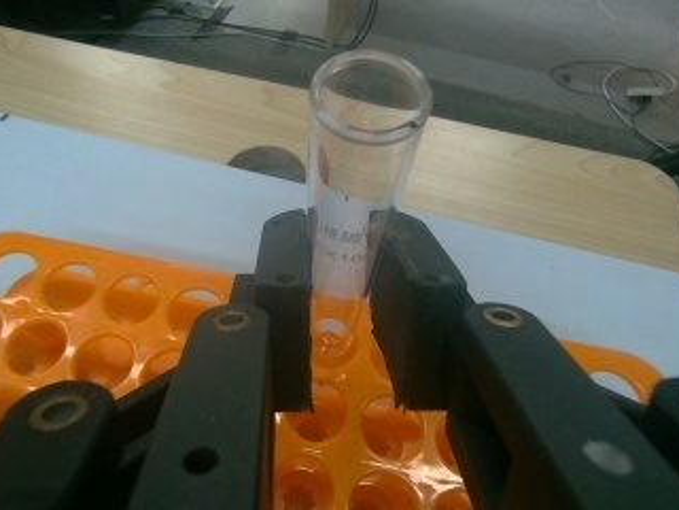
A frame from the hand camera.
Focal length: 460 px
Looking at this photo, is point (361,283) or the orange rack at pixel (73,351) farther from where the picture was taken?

the orange rack at pixel (73,351)

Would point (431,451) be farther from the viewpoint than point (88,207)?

no

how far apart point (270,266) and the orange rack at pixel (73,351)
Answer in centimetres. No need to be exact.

roughly 9 centimetres

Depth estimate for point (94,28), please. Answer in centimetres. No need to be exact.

roughly 136 centimetres

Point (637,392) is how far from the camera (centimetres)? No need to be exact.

roughly 15 centimetres

